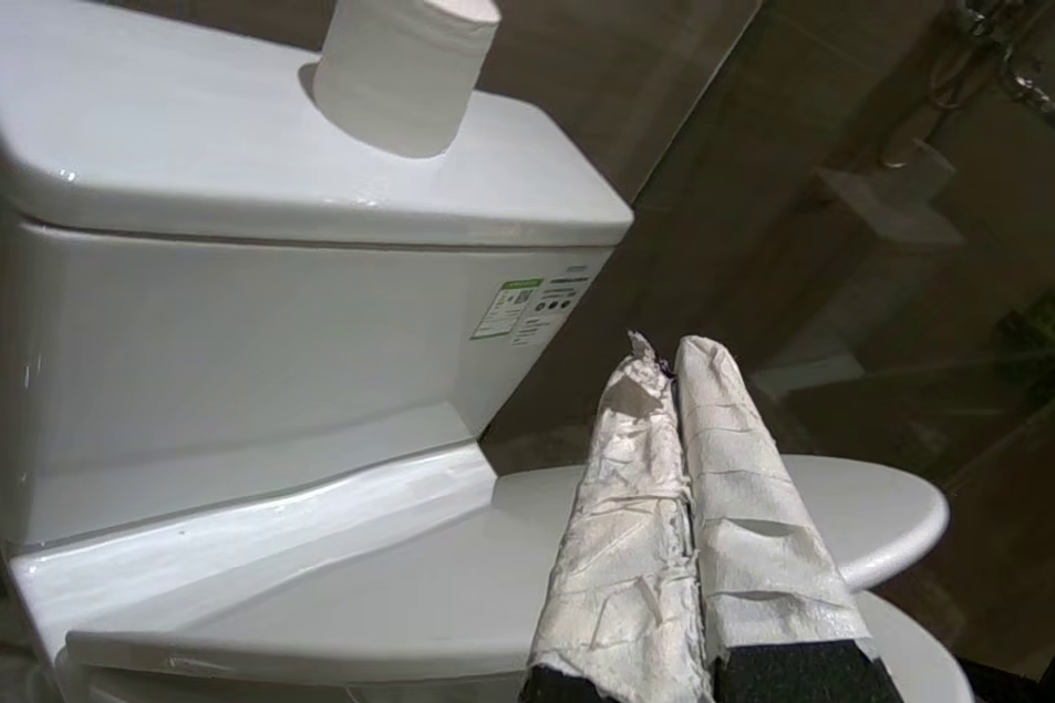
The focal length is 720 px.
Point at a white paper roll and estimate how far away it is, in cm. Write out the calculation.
Pixel: (404, 73)
Endpoints: (325, 37), (474, 87)
Size in pixels = √((474 − 325)² + (87 − 37)²) = 157 px
Physical size ≈ 10.0 cm
Depth = focal length × physical size ÷ size in pixels = 720 × 10.0 ÷ 157 = 45.9 cm
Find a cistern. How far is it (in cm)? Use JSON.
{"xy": [225, 333], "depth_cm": 42.9}
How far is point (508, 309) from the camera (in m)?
0.601
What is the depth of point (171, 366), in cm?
42.5
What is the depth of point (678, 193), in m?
1.031
